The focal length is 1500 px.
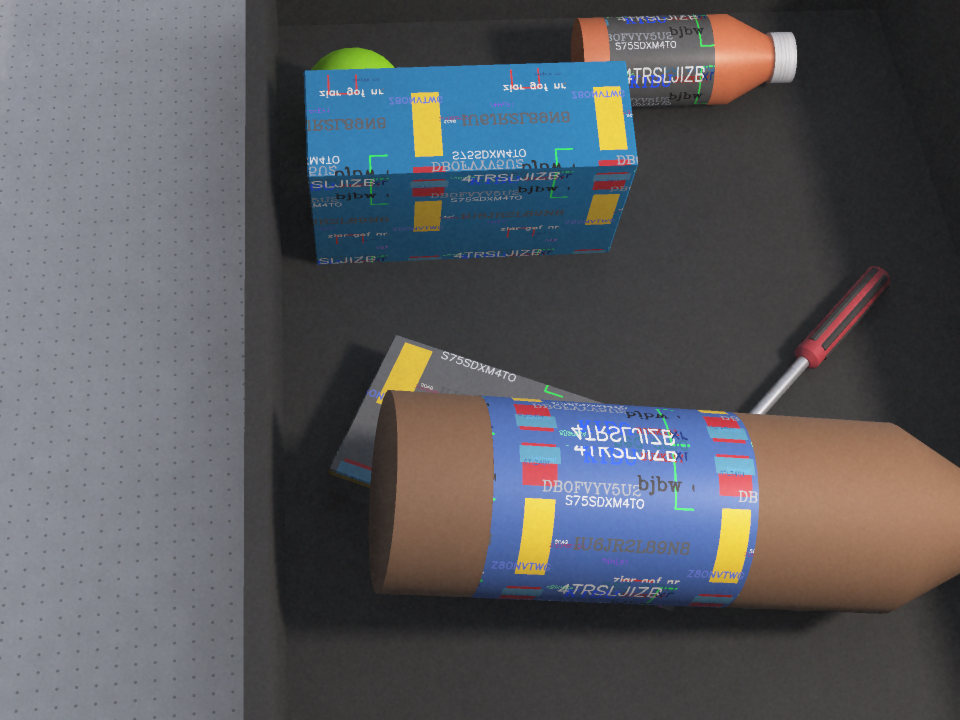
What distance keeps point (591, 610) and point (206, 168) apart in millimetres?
347

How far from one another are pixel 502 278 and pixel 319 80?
15.4cm

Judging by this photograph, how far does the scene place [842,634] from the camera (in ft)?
2.36

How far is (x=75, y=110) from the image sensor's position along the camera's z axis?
0.89 meters

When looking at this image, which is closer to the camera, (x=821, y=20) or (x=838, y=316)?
(x=838, y=316)

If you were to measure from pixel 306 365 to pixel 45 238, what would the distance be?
0.563 feet

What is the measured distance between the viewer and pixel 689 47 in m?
0.87

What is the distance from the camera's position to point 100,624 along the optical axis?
2.332 feet

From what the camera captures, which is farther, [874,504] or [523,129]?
[523,129]

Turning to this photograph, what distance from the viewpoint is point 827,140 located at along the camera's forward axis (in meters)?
0.90

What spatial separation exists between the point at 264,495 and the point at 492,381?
18.1 cm

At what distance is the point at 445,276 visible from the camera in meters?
0.83

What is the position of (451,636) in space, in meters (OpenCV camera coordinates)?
(-0.013, 0.131, 0.712)

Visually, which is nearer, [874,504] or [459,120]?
[874,504]

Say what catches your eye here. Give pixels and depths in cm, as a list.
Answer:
- screwdriver (830, 331): 80.2 cm
- box (467, 160): 74.2 cm

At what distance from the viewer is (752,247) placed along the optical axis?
0.85 metres

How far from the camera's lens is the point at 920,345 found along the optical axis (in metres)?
0.82

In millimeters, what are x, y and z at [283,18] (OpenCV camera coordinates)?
(-121, -211, 929)
